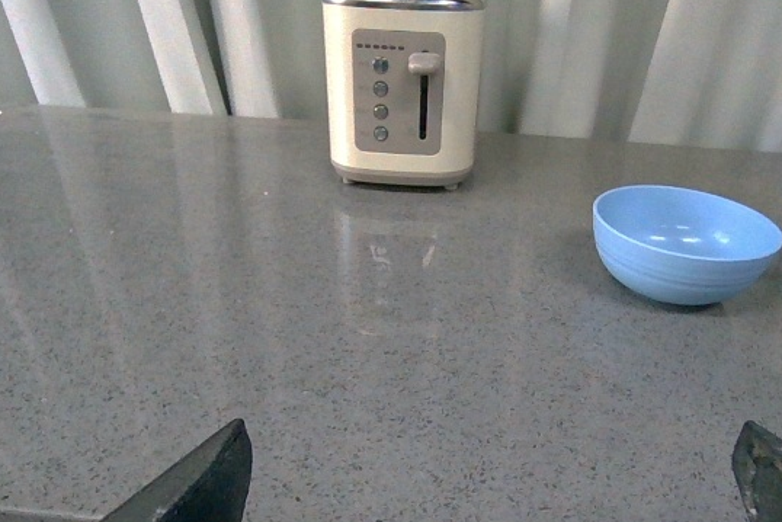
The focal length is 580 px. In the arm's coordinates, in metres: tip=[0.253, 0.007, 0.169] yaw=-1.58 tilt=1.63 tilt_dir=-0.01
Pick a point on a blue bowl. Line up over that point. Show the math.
Blue bowl: pixel (663, 234)
Going straight down, the gripper lands: below the picture
Offset right in the picture ≈ 0.187 m
Offset up in the picture ≈ 0.383 m
Picture right, in the arm's axes = (cos(yaw), sin(yaw)) = (cos(-1.58), sin(-1.58)) = (-0.009, -1.000)
Picture up, in the arm's axes = (-sin(yaw), cos(yaw)) = (1.000, -0.009)
Move = offset right * picture right + offset up * picture up = 0.187 * (-0.009, -1.000) + 0.383 * (1.000, -0.009) = (0.381, -0.190) m
Target = tip + move = (0.253, 0.007) + (0.381, -0.190) = (0.634, -0.183) m
Distance to move = sqrt(0.381^2 + (-0.190)^2) = 0.426 m
Lined up before moving (within 0.02 m)? 0.426 >= 0.02, so no
